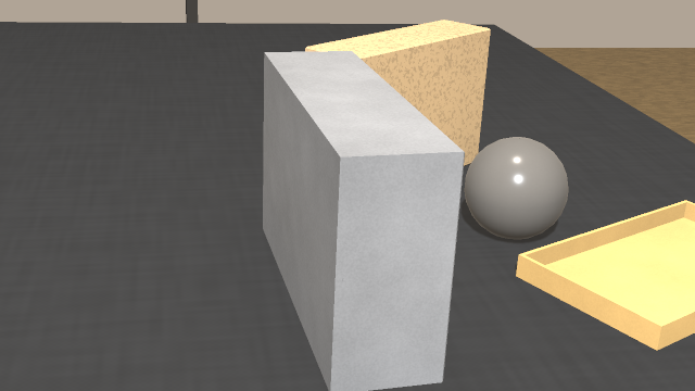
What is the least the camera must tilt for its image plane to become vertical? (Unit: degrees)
22°
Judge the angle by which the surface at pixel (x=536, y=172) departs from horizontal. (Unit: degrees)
51°
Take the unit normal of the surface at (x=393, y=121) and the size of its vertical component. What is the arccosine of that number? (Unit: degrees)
0°
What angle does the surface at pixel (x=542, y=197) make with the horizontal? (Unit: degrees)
78°
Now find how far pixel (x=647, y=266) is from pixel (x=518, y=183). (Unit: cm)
6.5cm
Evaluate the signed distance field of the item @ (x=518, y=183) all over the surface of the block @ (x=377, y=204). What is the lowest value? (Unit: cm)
4.8cm
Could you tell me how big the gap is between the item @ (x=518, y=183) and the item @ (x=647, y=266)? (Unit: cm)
1.0cm
